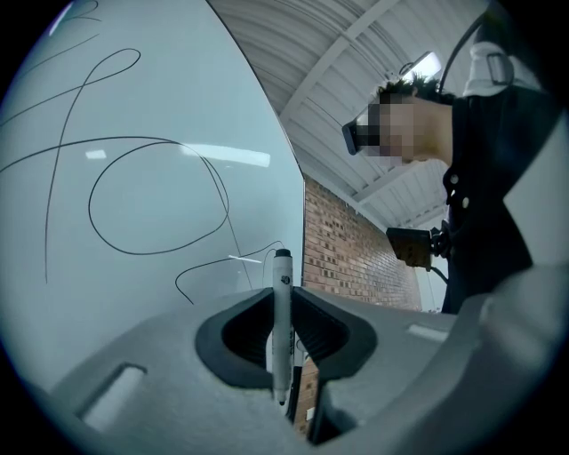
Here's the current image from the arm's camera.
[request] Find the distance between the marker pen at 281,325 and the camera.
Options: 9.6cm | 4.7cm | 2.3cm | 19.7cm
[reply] 9.6cm
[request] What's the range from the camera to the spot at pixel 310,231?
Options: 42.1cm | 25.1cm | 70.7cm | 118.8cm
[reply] 118.8cm
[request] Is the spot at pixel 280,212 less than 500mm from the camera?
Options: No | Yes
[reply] Yes
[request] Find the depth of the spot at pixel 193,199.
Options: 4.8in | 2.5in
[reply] 4.8in
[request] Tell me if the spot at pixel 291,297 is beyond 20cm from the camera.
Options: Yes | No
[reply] No
